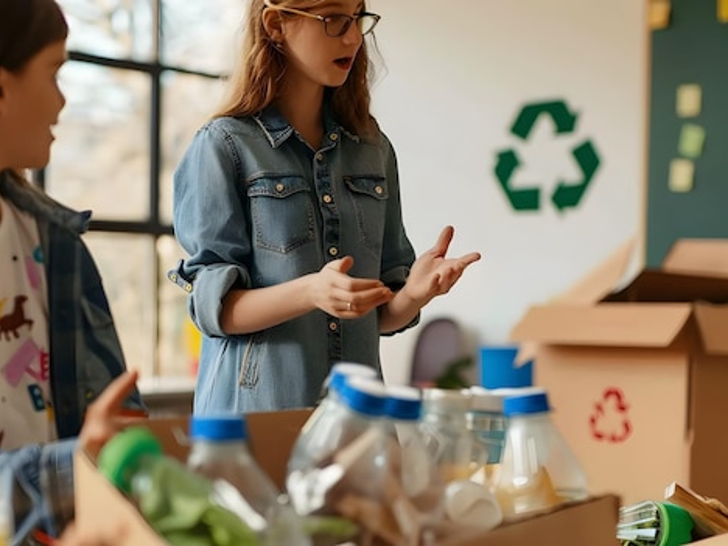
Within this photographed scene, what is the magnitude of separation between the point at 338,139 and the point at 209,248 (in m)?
0.28

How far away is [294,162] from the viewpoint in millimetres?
1718

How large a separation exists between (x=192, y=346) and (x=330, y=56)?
9.45 ft

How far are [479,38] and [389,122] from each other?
0.52 meters

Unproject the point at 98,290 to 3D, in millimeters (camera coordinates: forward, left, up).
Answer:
(1243, 279, -18)

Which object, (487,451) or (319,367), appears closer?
(487,451)

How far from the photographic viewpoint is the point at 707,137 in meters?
3.71

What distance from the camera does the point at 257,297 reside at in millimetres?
1580

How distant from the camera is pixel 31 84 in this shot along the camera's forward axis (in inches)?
45.0

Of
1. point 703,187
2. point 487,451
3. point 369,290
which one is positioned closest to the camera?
point 487,451

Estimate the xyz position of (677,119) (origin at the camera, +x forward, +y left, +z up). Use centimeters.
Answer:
(377, -101, 50)

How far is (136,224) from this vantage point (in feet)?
13.9

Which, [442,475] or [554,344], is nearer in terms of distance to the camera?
[442,475]

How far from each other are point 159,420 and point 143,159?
11.3 ft

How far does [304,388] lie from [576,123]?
2554 mm

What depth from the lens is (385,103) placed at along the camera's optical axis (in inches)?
181

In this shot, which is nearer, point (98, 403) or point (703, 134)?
point (98, 403)

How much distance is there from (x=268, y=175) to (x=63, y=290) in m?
0.53

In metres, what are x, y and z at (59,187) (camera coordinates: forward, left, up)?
(4.06, 1.04, 0.29)

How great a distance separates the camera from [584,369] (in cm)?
253

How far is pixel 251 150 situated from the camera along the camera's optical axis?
169 cm

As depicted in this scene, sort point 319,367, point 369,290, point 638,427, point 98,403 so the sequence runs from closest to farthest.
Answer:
point 98,403, point 369,290, point 319,367, point 638,427

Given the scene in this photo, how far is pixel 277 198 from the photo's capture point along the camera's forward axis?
169cm
